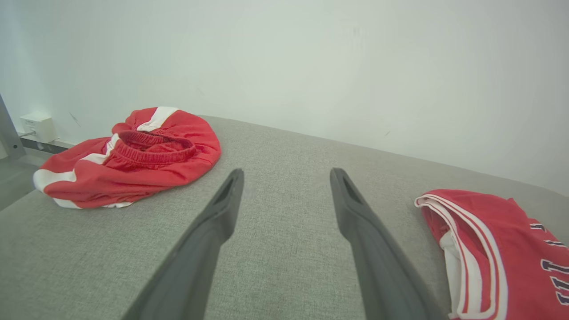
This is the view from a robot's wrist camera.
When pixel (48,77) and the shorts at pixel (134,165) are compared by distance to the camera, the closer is the shorts at pixel (134,165).
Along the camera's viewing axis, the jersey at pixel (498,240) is 22.6 centimeters out.
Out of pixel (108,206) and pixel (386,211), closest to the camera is pixel (108,206).
